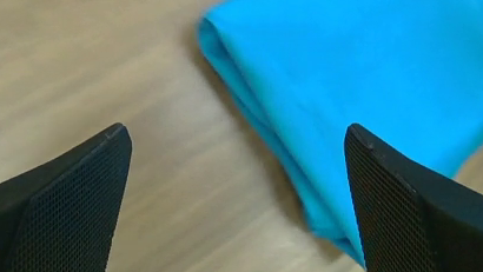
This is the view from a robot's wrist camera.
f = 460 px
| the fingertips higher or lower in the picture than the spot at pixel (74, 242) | higher |
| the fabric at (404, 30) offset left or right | 11.6 cm right |
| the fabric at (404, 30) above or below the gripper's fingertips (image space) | above |
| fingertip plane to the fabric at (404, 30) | 16.0 cm |
